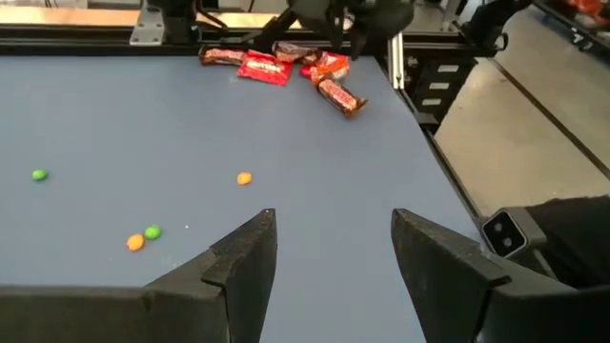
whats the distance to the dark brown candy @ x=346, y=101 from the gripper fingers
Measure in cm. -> Approx. 38.5 cm
